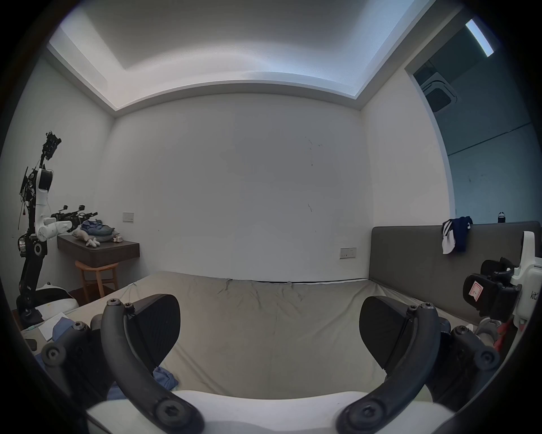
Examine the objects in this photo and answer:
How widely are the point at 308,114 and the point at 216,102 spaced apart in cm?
95.7

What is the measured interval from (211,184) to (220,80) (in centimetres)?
113.8

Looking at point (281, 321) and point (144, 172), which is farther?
point (144, 172)

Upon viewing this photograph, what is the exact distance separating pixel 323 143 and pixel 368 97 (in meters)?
0.828

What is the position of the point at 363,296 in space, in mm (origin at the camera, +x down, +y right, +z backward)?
(556, 649, -930)

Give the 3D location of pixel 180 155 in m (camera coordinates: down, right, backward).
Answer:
(-0.584, -0.853, -1.292)

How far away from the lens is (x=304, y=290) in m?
1.111

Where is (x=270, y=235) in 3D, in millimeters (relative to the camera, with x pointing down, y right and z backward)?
(146, -11, -1318)

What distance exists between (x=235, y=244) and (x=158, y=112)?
5.707 feet

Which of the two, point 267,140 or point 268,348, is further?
point 267,140

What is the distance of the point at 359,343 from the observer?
46.7 cm

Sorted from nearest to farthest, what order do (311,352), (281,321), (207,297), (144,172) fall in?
1. (311,352)
2. (281,321)
3. (207,297)
4. (144,172)

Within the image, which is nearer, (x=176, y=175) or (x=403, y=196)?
(x=403, y=196)

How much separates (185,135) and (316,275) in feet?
5.943

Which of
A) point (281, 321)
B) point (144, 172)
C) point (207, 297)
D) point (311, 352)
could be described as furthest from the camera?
point (144, 172)

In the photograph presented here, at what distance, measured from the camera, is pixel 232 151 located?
132.7 centimetres

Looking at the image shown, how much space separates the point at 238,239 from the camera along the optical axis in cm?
129.9

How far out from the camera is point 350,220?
54.01 inches

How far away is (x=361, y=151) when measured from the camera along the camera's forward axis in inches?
55.70

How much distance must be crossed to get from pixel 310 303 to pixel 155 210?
1.509 m

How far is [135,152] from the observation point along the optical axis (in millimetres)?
1254

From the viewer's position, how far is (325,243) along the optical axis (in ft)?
4.417

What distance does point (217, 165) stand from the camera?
131.3 cm
